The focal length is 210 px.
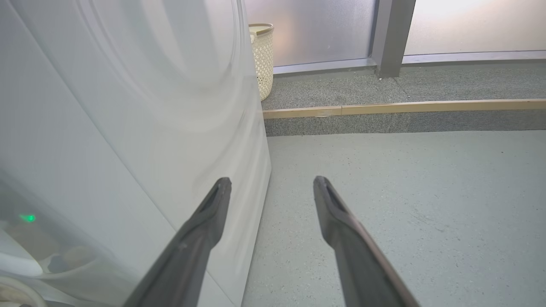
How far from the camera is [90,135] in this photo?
139 millimetres

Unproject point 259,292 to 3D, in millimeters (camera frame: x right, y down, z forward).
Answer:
(-25, 302, 449)

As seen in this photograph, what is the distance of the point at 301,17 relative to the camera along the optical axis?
888 mm

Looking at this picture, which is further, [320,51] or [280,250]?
[320,51]

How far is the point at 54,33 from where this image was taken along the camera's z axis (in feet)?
0.374

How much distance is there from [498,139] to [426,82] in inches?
12.61

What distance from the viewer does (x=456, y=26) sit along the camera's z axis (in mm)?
822

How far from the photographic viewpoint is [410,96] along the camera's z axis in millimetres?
773

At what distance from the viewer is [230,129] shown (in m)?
0.367

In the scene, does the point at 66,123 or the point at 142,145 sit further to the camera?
the point at 142,145

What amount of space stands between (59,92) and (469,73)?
4.063ft

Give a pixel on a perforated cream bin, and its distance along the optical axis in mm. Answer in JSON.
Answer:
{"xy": [262, 59], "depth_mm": 766}

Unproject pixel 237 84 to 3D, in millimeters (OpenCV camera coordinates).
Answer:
(-62, -129, 393)

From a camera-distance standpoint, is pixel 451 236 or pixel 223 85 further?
pixel 451 236

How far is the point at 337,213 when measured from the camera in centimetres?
8.9

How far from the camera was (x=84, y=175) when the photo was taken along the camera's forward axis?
135 millimetres

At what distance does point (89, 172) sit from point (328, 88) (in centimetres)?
90.7

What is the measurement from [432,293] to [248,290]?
1.237 ft
